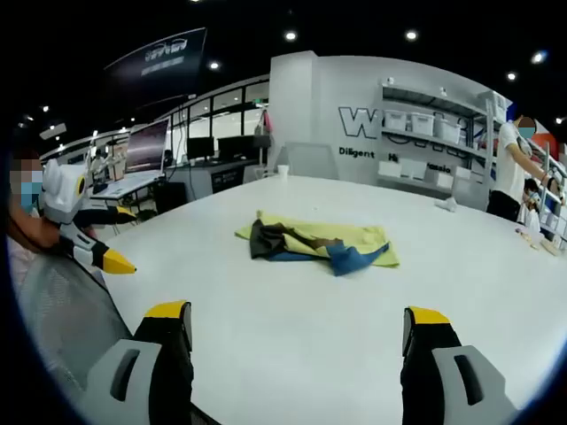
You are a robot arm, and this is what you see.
> How far away does the white cup at (283, 171) sit from the point where this was shot in cm? No need to be exact. Spell it out.
One hundred ten centimetres.
> How far away does the surface at (368, 205) sit from the point where this was shot in cm? No need to be exact. Spell it out.
Sixty-eight centimetres.
> How far away does the surface at (361, 128) sit from the point where this was shot in cm? No need to be exact. Spell it out.
Two hundred thirty-three centimetres.
> How far away does the surface at (384, 262) sit from the point where this was shot in cm? No need to be exact. Spell it out.
Thirty-three centimetres.
> How far away does the surface at (217, 225) sit from the point where this was shot in cm? No need to be exact. Spell it out.
Forty-nine centimetres.
> How far away does the surface at (285, 100) sit from the point where this was shot in cm? No need to be exact. Spell it out.
Two hundred thirty-seven centimetres.
